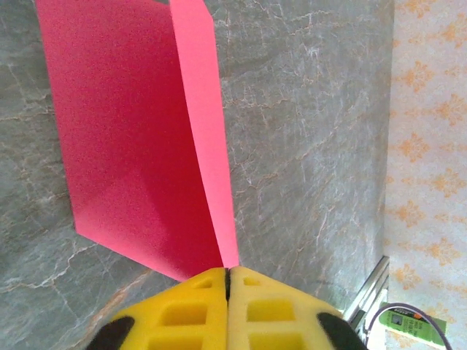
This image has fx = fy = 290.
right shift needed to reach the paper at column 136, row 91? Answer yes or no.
No.
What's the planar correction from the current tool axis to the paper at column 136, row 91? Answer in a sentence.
To line the gripper up with the paper at column 136, row 91 in its own frame, it should move 0.04 m to the left and 0.05 m up.
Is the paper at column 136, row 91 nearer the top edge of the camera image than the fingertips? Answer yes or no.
Yes.
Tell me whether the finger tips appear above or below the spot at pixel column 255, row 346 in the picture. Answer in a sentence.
In the picture, the finger tips are above the spot at pixel column 255, row 346.
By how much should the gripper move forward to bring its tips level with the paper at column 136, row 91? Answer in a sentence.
To be level with the paper at column 136, row 91, the gripper must still advance 0.05 m.
